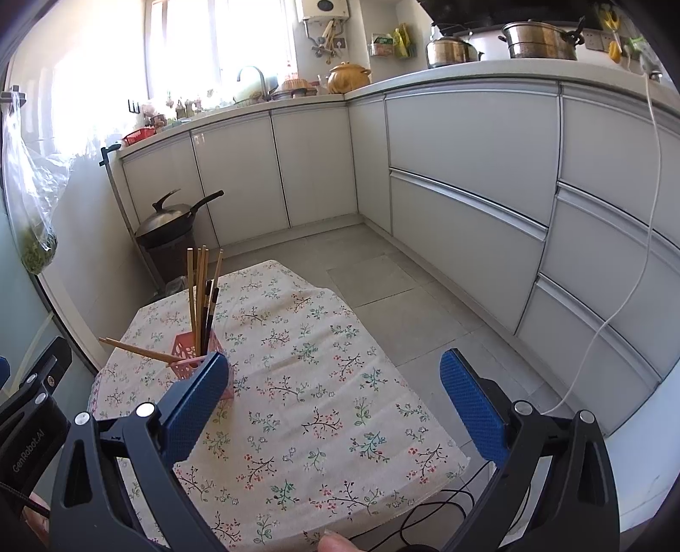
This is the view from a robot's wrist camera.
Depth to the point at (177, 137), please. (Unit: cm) Around 95.7cm
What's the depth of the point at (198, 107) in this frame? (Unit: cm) Around 134.1cm
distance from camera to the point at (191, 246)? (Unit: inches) Around 41.6in
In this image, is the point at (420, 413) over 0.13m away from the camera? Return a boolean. True
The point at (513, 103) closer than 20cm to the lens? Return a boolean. False
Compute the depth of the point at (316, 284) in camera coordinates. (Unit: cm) Around 109.3cm
